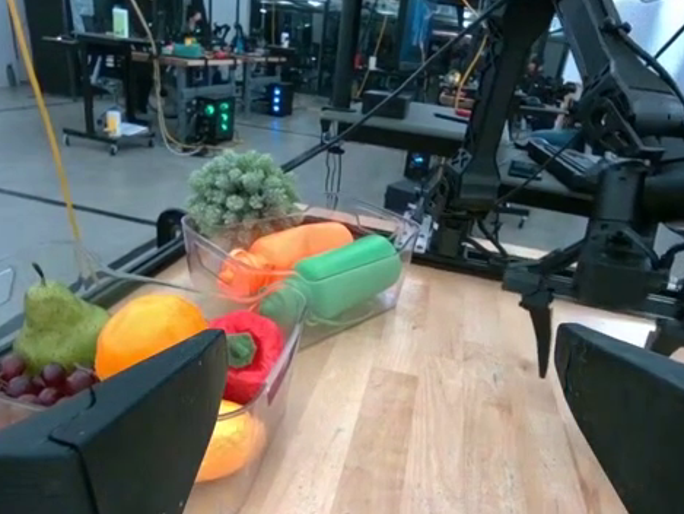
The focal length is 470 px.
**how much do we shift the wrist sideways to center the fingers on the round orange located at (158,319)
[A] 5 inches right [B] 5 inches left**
B

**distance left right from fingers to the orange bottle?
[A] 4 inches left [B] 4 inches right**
A

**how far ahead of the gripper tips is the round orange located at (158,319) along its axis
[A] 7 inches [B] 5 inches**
A

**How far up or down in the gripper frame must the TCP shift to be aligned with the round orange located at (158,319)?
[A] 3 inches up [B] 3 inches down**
B

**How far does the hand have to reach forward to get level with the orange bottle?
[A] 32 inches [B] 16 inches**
B

